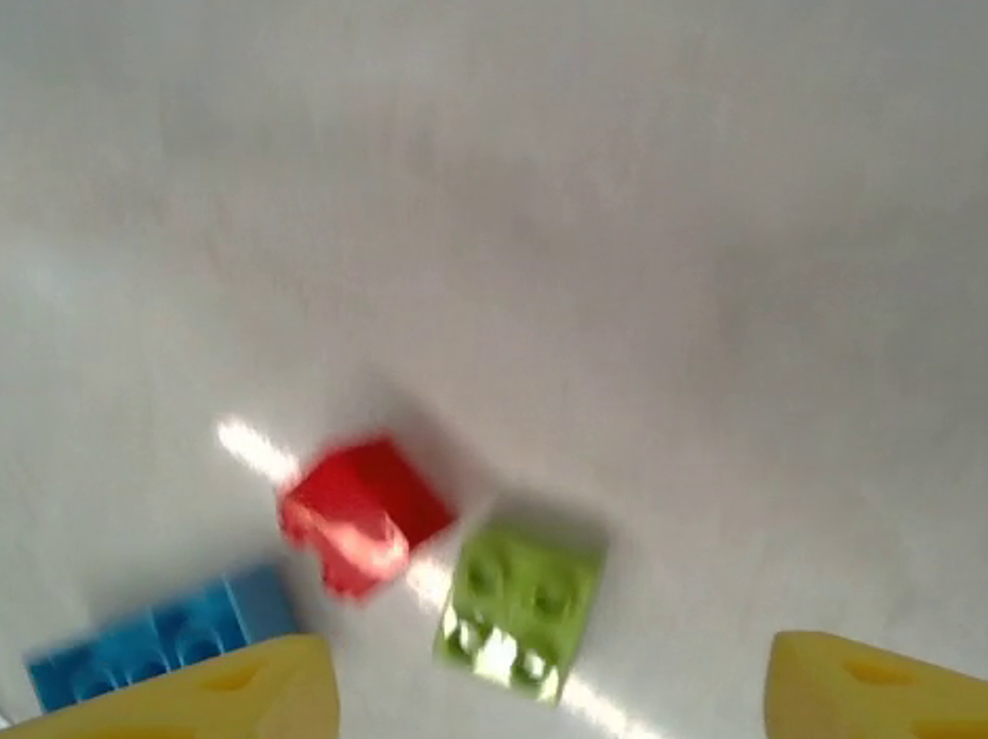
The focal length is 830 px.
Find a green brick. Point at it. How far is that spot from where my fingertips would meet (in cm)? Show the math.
Where the fingertips would meet: pixel (549, 677), depth ≈ 9.3 cm
Green brick: pixel (521, 605), depth ≈ 18.8 cm
Ahead = object depth - fingertip depth = 18.8 - 9.3 = 9.5 cm
Right of the fingertips ≈ -0.5 cm
Down from the fingertips ≈ 2.0 cm
Total distance = √(ahead² + right² + down²) = √(9.5² + (-0.5)² + 2.0²) = 9.7 cm
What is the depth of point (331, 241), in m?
0.216
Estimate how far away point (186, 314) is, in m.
0.225
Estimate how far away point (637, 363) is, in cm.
20.0
